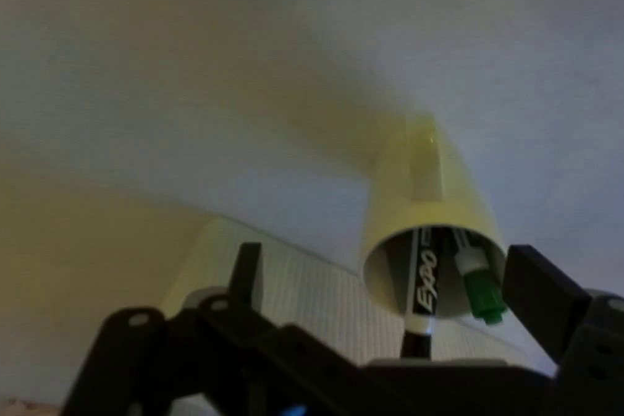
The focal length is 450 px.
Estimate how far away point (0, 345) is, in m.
0.604
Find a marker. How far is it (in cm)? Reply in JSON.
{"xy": [427, 235], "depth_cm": 24.8}
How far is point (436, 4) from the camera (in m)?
0.256
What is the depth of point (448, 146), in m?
0.287
